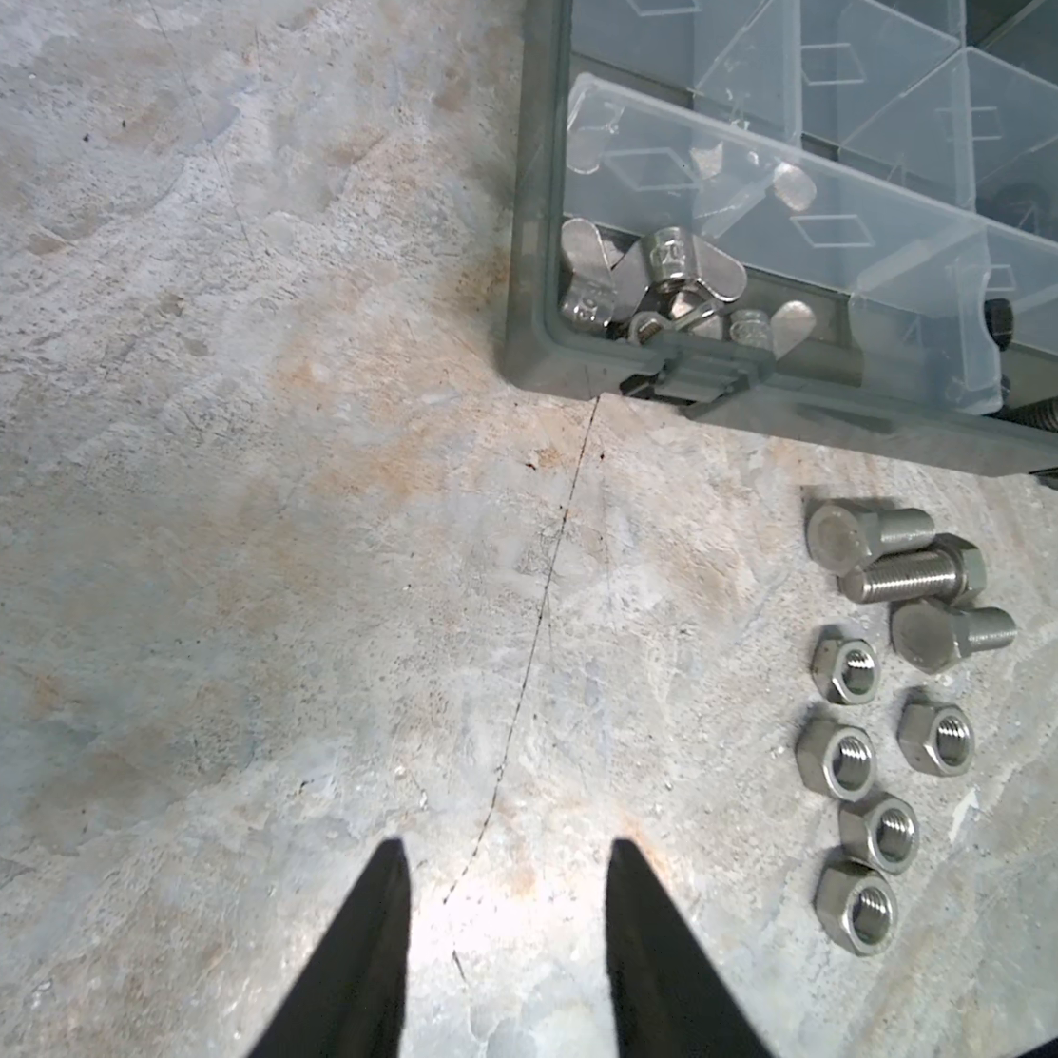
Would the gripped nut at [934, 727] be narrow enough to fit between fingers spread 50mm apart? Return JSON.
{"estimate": true}

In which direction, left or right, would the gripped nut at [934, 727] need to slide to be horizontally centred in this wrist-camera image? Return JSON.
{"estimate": "left"}

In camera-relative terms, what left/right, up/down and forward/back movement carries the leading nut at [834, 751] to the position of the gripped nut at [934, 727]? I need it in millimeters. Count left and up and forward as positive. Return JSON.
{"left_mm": -45, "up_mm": 3, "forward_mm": 15}

